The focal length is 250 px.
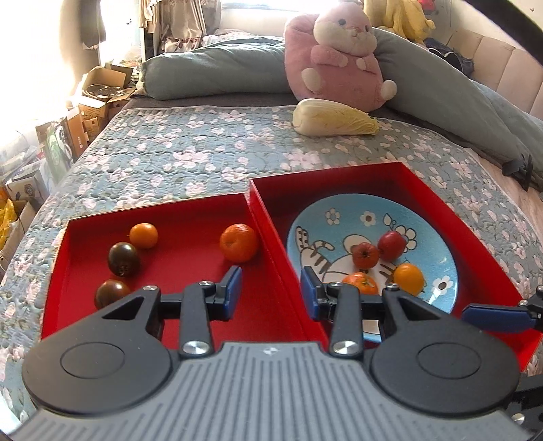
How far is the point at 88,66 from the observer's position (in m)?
1.391

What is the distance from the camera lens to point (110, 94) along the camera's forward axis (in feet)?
4.734

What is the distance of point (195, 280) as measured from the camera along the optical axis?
0.805ft

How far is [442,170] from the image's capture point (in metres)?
0.467

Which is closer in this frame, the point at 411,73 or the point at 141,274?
the point at 141,274

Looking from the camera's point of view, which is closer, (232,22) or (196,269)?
(196,269)

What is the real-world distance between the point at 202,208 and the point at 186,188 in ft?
0.259

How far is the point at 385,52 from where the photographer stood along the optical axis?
2.182 feet

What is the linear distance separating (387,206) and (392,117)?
516 mm

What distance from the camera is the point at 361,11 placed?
0.501 m

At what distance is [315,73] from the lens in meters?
0.557

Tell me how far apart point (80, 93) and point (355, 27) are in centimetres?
174.3

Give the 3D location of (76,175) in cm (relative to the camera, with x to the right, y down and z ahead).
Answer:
(-36.2, -7.1, 36.2)

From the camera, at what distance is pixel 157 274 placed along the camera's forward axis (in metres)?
0.244

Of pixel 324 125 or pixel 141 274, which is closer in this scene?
pixel 141 274

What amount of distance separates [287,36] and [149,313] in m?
0.758

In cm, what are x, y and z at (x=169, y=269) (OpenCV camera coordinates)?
(-10.9, 6.0, 25.1)

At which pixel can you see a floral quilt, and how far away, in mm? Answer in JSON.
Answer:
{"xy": [190, 159], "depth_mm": 420}
